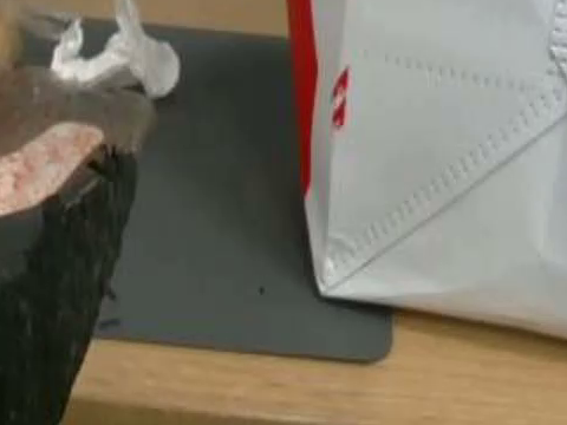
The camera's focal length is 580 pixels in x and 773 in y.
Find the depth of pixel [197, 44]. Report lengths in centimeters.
60.0

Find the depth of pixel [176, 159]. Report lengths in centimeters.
41.7

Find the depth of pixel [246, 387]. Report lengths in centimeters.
26.6

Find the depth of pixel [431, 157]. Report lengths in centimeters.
26.4

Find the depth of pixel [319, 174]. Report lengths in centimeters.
29.4

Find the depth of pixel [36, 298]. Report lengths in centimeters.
9.3

